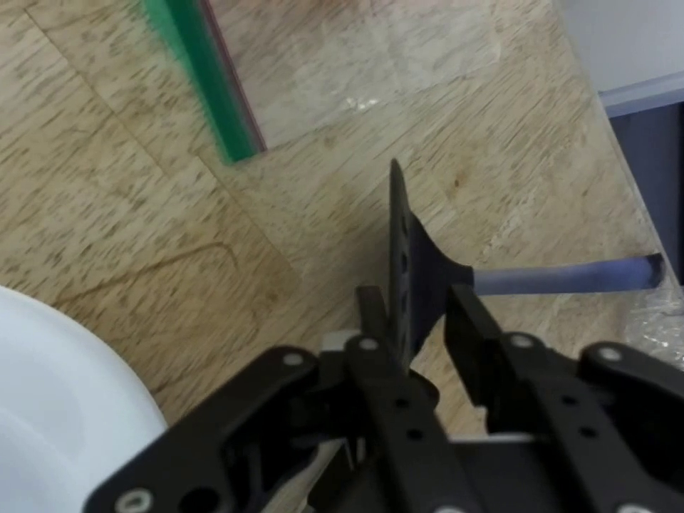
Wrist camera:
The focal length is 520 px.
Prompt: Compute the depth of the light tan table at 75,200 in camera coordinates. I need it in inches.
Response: The camera is 6.2 inches from the light tan table at 75,200.

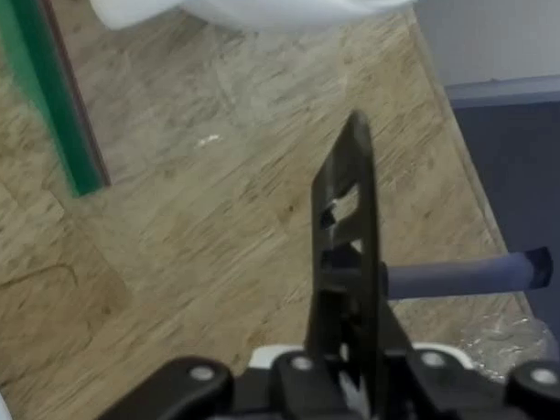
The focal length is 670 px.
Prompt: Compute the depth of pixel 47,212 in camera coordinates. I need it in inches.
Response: The camera is 10.5 inches from pixel 47,212.

